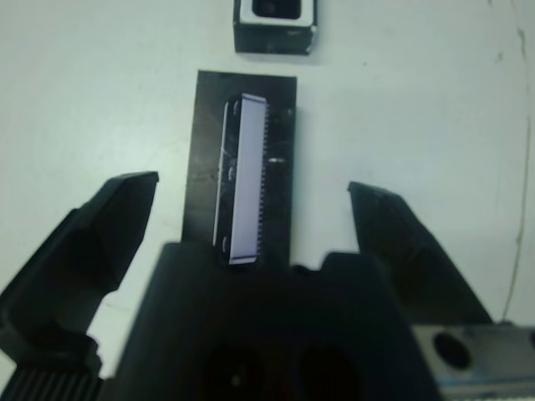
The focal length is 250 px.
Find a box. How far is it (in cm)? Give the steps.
Position in the image: (240, 169)
Edge pixels: (188, 168), (292, 172)
Span in the image = sqrt((292 - 188)**2 + (172 - 168)**2) = 104 px
Real span ~ 5.3 cm
Depth = focal length * real span / span in the image = 250 * 5.3 / 104 = 12.7 cm
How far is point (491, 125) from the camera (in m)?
0.157
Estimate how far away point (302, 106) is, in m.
0.157
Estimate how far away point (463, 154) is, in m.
0.154
